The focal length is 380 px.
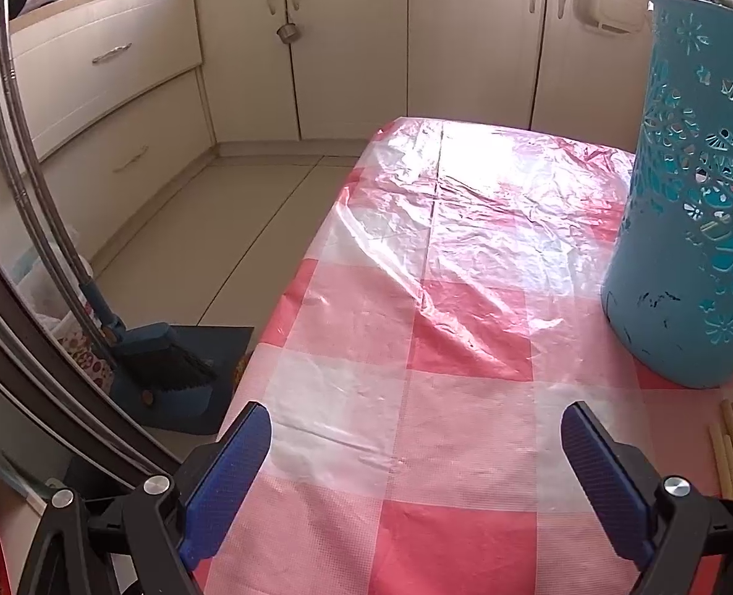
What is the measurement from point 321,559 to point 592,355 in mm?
143

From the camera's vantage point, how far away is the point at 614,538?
0.062 meters

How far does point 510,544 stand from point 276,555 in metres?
0.079

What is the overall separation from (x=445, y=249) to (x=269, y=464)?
144mm

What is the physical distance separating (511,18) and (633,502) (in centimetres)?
108.4

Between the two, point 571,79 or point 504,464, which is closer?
point 504,464

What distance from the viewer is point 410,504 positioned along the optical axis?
0.116m

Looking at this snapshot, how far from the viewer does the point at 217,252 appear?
93.7 centimetres

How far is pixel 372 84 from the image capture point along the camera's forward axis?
39.67 inches

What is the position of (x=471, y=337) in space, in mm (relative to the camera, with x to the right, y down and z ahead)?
(47, 18, 166)

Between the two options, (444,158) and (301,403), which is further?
(444,158)

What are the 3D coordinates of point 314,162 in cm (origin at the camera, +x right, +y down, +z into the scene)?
(-18.4, -45.3, 122.6)

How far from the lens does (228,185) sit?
1.179 metres

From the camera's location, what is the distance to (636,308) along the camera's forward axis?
14.1 cm

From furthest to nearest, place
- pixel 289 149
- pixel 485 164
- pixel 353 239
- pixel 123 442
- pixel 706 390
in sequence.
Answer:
pixel 289 149 → pixel 123 442 → pixel 485 164 → pixel 353 239 → pixel 706 390

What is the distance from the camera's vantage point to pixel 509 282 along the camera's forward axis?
0.188m

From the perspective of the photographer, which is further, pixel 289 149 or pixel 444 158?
pixel 289 149

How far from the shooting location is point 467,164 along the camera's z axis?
27.8 centimetres

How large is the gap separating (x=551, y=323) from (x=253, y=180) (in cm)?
119.0

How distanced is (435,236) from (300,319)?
0.093 meters

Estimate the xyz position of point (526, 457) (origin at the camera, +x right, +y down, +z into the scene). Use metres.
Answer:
(0.058, 0.060, 0.124)

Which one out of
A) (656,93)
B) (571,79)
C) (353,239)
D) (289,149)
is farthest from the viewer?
(289,149)

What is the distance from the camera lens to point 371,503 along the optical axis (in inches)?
4.60
